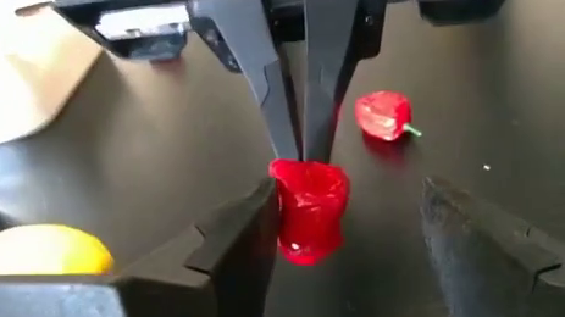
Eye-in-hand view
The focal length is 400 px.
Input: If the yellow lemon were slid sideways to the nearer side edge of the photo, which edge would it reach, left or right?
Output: left
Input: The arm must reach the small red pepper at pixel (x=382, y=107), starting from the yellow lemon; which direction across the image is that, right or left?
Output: right
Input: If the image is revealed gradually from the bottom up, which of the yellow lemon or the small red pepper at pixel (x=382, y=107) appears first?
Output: the yellow lemon
